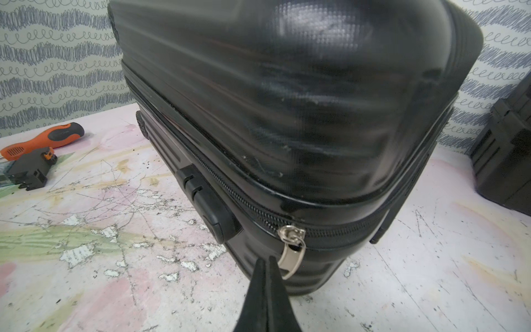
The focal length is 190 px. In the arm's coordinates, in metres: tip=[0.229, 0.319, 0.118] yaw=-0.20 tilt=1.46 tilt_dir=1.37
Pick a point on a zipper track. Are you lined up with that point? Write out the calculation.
Zipper track: at (229, 187)
Going straight down, the gripper lands: below the picture
Gap right in the picture: about -0.023 m
Gap up in the picture: about 0.032 m
Picture right, in the arm's axes = (cos(yaw), sin(yaw)) = (cos(-0.20), sin(-0.20)) = (0.980, -0.199)
Picture up, in the arm's axes = (-sin(yaw), cos(yaw)) = (0.199, 0.980)
Move = gap right * picture right + gap up * picture up = -0.023 * (0.980, -0.199) + 0.032 * (0.199, 0.980) = (-0.016, 0.036) m
Target = tip + move = (0.229, 0.319) + (-0.016, 0.036) = (0.213, 0.355) m
Distance to move = sqrt((-0.016)^2 + 0.036^2) = 0.039 m
Lined up (within 0.02 m)? 0.039 >= 0.02, so no
